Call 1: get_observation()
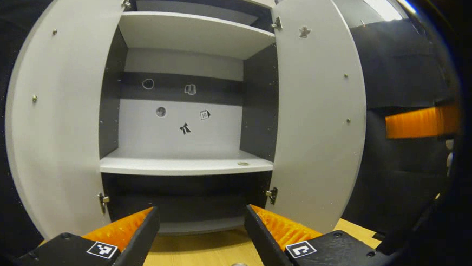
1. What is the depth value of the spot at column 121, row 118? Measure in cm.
approximately 50.9 cm
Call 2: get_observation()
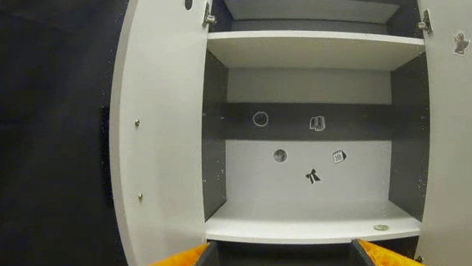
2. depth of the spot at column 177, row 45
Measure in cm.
approximately 40.0 cm
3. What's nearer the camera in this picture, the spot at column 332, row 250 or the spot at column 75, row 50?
the spot at column 332, row 250
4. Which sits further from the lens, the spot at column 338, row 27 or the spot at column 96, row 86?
the spot at column 96, row 86
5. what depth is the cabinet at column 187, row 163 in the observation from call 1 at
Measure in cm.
approximately 43.9 cm
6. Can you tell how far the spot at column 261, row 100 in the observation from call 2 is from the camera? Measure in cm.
approximately 73.1 cm
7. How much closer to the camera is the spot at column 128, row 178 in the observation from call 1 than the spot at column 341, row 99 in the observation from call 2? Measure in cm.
16.3 cm
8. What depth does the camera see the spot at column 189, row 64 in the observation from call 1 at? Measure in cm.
approximately 59.5 cm
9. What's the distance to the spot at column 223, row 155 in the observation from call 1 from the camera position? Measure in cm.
approximately 59.5 cm
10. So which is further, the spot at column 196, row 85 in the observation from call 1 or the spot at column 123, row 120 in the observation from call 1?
the spot at column 196, row 85 in the observation from call 1
